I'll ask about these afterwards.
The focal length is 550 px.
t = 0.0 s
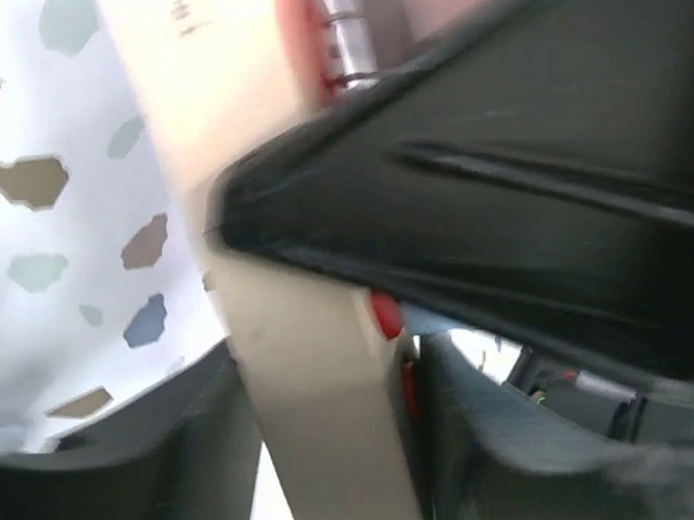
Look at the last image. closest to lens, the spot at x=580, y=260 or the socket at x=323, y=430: The spot at x=580, y=260.
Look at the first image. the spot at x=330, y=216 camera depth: 0.089 m.
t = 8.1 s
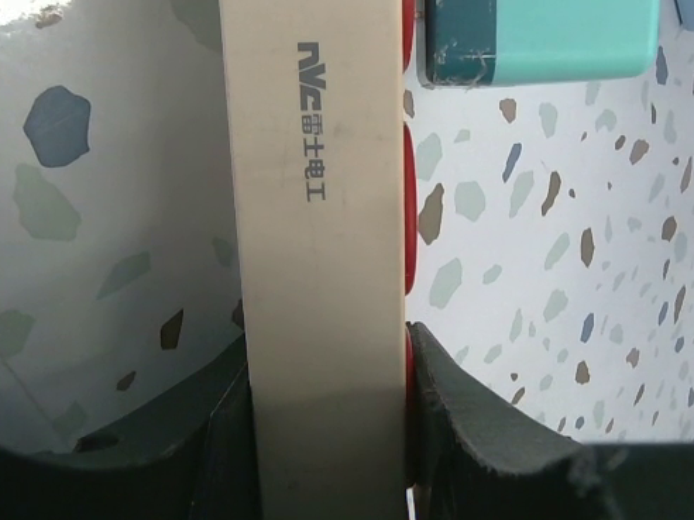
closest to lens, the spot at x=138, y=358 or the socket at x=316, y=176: The socket at x=316, y=176.
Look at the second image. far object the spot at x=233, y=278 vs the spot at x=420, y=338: The spot at x=233, y=278.
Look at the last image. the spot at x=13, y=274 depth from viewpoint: 0.112 m.
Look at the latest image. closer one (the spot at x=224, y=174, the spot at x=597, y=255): The spot at x=224, y=174.
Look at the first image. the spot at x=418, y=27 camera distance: 0.101 m.
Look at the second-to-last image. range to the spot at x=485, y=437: 0.072 m.
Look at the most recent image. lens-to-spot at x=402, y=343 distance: 0.097 m.
